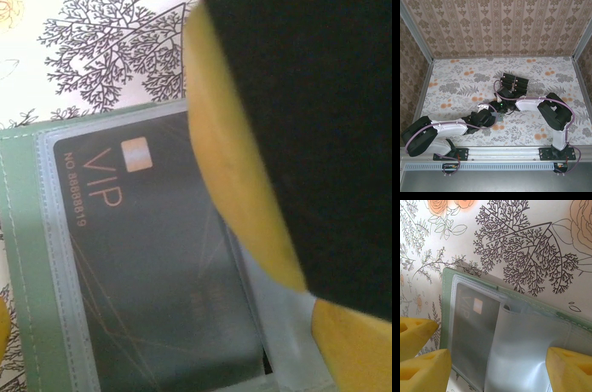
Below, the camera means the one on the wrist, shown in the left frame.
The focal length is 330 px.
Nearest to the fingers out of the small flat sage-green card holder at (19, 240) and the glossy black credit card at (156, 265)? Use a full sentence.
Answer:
Between the small flat sage-green card holder at (19, 240) and the glossy black credit card at (156, 265), the closer to the fingers is the glossy black credit card.
